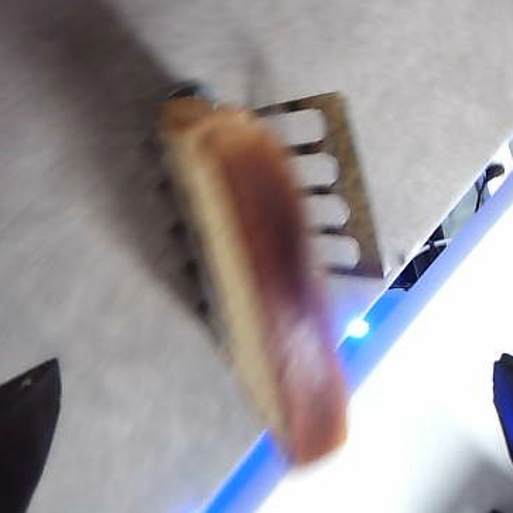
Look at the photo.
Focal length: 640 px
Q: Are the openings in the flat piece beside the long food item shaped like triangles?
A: No, the openings are elongated with rounded ends.
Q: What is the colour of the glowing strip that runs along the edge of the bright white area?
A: The glowing strip is blue.
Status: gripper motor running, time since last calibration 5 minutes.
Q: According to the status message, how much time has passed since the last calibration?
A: The last calibration took place 5 minutes ago.
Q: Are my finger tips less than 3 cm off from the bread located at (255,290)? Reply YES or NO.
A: NO
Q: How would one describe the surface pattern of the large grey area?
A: Faintly mottled grey
